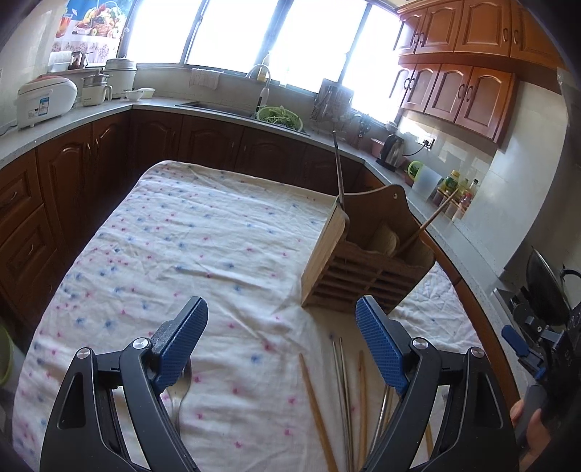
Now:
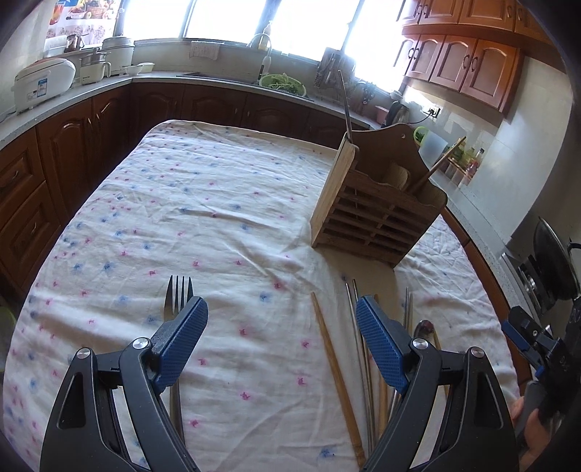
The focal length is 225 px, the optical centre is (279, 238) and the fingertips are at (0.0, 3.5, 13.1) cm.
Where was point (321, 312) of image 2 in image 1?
[308, 371]
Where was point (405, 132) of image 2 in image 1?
[397, 192]
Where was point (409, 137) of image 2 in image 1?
[400, 195]
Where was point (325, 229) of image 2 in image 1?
[315, 292]
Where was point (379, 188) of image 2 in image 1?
[367, 256]
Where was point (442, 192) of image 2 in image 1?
[430, 250]
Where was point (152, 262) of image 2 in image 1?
[150, 323]
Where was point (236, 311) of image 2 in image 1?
[229, 372]
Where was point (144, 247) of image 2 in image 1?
[142, 307]
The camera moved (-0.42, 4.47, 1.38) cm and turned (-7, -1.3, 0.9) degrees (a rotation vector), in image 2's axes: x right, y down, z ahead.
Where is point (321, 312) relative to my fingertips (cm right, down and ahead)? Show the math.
Match in image 1: (308, 371)
Lens distortion: too large to triangulate
Depth ≈ 22.2 cm
Right of the camera ≈ 4.4 cm
Down from the camera ≈ 7.7 cm
From the fingertips = (right, down, depth) - fingertips = (4.4, 7.7, 22.2) - (0.0, 3.5, 13.1) = (4.4, 4.2, 9.1) cm
Would the fingertips close on that exact spot? no
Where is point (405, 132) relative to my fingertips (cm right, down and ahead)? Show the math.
Match in image 1: (397, 192)
Lens distortion: too large to triangulate
Depth ≈ 23.7 cm
Right of the camera ≈ 16.6 cm
Down from the camera ≈ -13.9 cm
From the fingertips = (right, down, depth) - fingertips = (16.6, -13.9, 23.7) - (0.0, 3.5, 13.1) = (16.6, -17.4, 10.6) cm
Would the fingertips close on that exact spot? no
